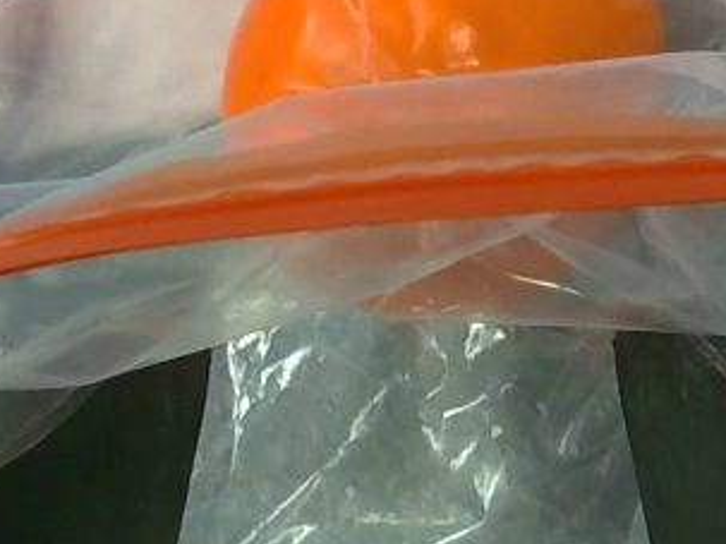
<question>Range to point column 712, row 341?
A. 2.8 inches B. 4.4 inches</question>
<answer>B</answer>
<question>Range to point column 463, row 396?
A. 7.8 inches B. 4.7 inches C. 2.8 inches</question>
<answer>A</answer>
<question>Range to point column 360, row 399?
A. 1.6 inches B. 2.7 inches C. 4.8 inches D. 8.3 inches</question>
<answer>D</answer>
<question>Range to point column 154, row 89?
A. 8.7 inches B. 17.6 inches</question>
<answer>A</answer>
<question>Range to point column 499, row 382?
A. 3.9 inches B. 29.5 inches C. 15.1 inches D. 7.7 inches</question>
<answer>D</answer>
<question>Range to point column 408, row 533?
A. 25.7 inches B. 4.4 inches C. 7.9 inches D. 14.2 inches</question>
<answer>C</answer>
